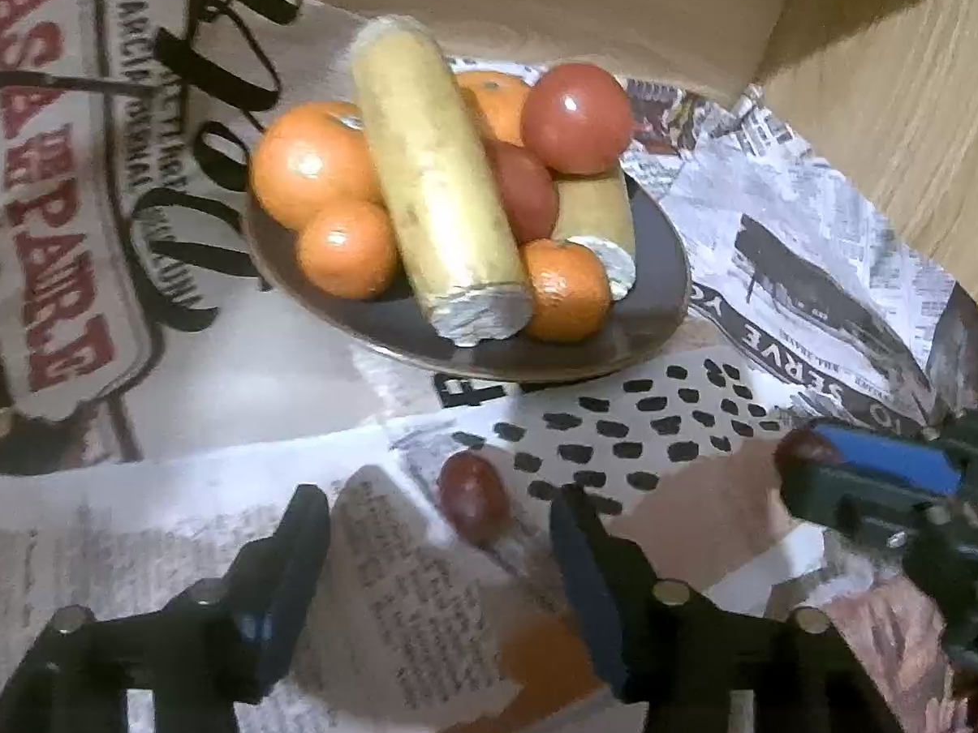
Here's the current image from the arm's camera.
**Question:** After turning the image a quarter turn clockwise, would the red tomato located at (x=579, y=125) sit above or below the large orange located at (x=312, y=161)?
**Answer:** below

**Question:** Measuring distance in pixels from the image's bottom edge, which of the red tomato located at (x=579, y=125) or the small dark red fruit located at (x=471, y=490) is farther?
**Answer:** the red tomato

**Question:** If the camera photo were rotated 360 degrees, which side of the red tomato located at (x=579, y=125) would the large orange located at (x=312, y=161) appear on: left or right?
**Answer:** left

**Question:** If y coordinates were measured upward from the bottom edge of the photo, which of the small dark red fruit located at (x=471, y=490) or the large orange located at (x=312, y=161) would have the smaller y?
**Answer:** the small dark red fruit

